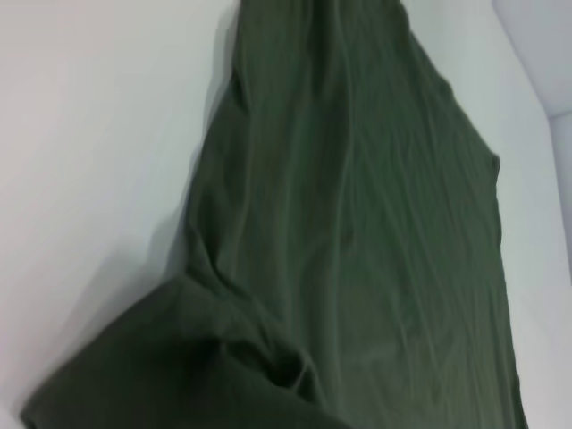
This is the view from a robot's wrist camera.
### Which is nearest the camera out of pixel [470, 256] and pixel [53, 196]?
pixel [53, 196]

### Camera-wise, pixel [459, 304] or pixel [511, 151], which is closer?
pixel [459, 304]

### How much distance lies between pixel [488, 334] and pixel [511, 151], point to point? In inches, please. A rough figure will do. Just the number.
15

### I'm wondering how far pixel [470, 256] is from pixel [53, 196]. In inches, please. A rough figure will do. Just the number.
19

